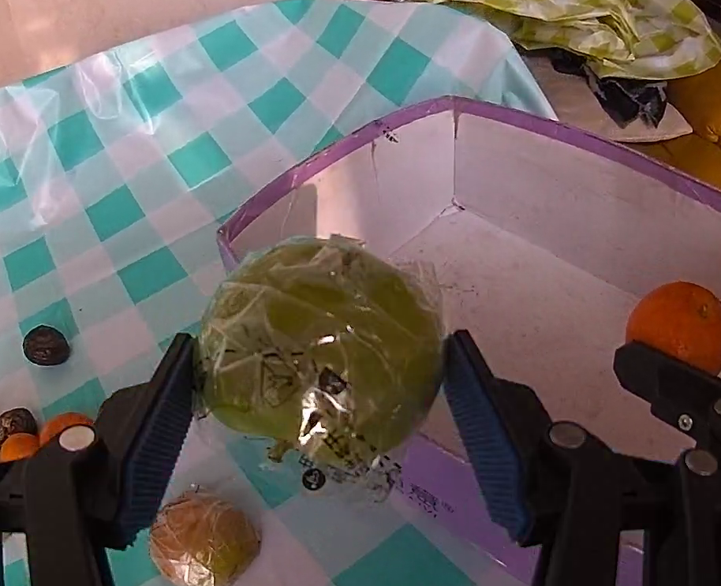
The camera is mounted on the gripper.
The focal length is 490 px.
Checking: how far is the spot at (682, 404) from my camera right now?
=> 117 millimetres
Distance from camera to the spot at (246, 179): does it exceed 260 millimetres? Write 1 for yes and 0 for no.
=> 1
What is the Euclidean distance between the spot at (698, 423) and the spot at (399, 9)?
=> 465 millimetres
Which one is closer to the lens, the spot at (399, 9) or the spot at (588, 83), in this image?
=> the spot at (399, 9)
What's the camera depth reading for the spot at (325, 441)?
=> 93 millimetres
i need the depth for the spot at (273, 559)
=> 248 millimetres
